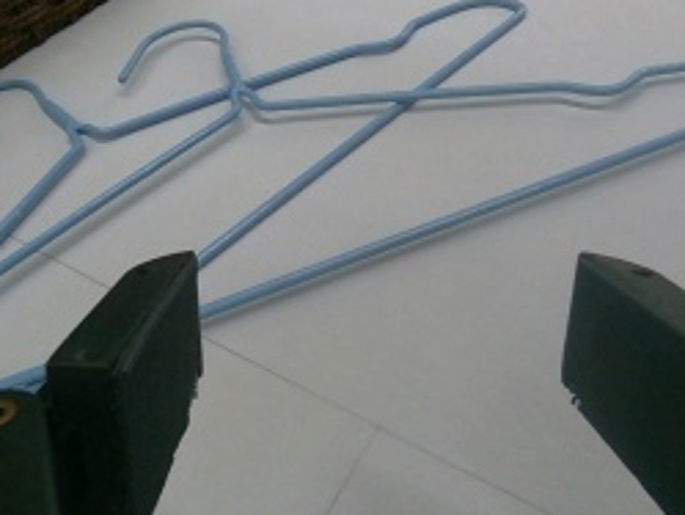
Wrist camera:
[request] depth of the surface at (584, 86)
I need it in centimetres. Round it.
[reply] It's 25 centimetres away.
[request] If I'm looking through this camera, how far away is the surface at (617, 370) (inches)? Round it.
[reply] Maybe 3 inches.
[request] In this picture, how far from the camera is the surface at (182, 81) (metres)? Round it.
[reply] Its depth is about 0.30 metres.
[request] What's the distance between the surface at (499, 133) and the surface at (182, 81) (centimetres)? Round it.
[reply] About 16 centimetres.
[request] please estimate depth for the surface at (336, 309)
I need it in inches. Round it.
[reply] 8 inches or so.
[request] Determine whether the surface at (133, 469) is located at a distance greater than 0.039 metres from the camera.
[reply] Yes.
